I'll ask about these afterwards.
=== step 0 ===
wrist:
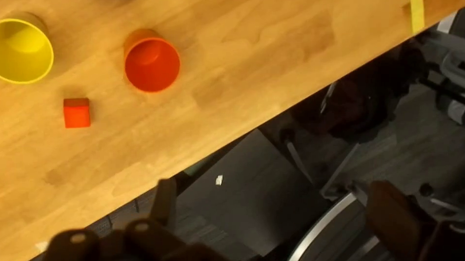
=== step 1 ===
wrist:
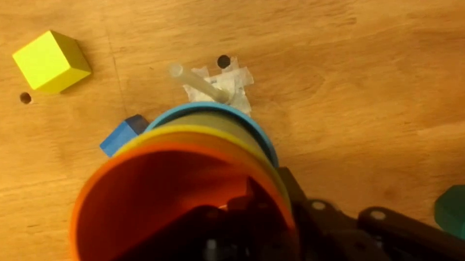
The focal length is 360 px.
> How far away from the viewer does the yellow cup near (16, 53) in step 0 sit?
Somewhere near 474 millimetres.
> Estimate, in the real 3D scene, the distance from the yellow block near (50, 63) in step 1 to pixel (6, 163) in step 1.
My estimate is 111 millimetres.
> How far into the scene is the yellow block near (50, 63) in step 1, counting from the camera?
About 236 millimetres from the camera.
